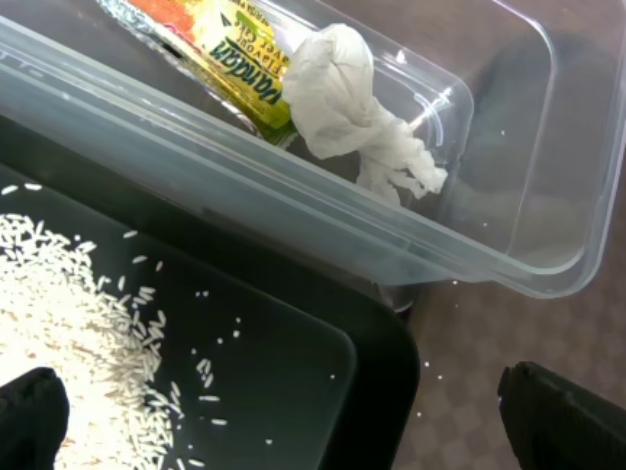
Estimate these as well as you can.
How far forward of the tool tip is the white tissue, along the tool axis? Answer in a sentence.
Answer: In the pointing direction, the distance still to close between the jaws and the white tissue is 12.2 centimetres.
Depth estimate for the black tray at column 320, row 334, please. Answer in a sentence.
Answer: From where the picture was taken, the black tray is about 21.9 centimetres away.
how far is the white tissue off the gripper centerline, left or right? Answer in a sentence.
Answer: Taken left-right from the claw, the white tissue is located 2.6 centimetres right.
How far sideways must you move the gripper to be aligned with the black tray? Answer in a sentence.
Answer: In the left-right direction, the black tray is displaced from the claw by 2.0 centimetres right.
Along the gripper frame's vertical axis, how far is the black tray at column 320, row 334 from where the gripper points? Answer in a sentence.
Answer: For the arm to point straight at the black tray at column 320, row 334, its up/down shift in the gripper's frame is 7.0 centimetres down.
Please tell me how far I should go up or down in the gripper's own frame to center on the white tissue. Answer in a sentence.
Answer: In the end effector frame, the vertical misalignment between the approach axis and the white tissue is 2.5 centimetres up.
